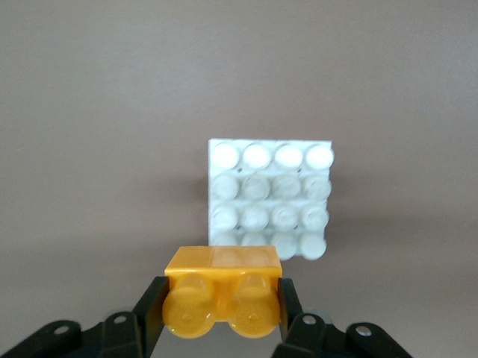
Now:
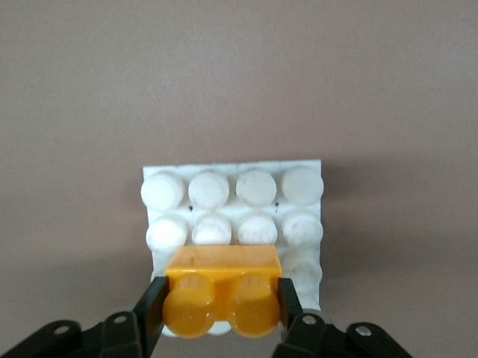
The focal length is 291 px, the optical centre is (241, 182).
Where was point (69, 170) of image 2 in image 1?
[154, 138]
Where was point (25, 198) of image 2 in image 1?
[119, 157]
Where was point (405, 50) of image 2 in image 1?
[390, 71]
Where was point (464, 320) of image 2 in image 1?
[419, 260]
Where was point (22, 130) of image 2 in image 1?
[123, 107]
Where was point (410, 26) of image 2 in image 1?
[394, 55]
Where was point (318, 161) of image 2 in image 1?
[328, 143]
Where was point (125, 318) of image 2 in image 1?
on the gripper
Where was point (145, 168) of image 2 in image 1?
[209, 140]
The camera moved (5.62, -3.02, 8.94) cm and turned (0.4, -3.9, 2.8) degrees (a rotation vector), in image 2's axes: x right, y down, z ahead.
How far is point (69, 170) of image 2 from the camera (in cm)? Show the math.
In image 1: (154, 138)
Lens distortion: small
Without the rotation = (154, 138) rotated by (-0.4, 3.9, -2.8) degrees = (173, 145)
Shift in x = 173 - 69 = 104 px
Pixels from centre = 173 - 241 = -68 px
Depth = (focal length * move right - pixels from centre * move ahead) / shift = (291 * 5.62 - (-68) * 8.94) / 104 = (1635.42 - (-607.92)) / 104 = 2243.34 / 104 = 21.6 cm
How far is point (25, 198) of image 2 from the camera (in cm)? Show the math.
In image 1: (119, 157)
Lens distortion: small
Without the rotation = (119, 157) rotated by (-0.4, 3.9, -2.8) degrees = (141, 165)
Shift in x = 141 - 25 = 116 px
Pixels from centre = 141 - 241 = -100 px
Depth = (focal length * move right - pixels from centre * move ahead) / shift = (291 * 5.62 - (-100) * 8.94) / 116 = (1635.42 - (-894)) / 116 = 2529.42 / 116 = 21.8 cm
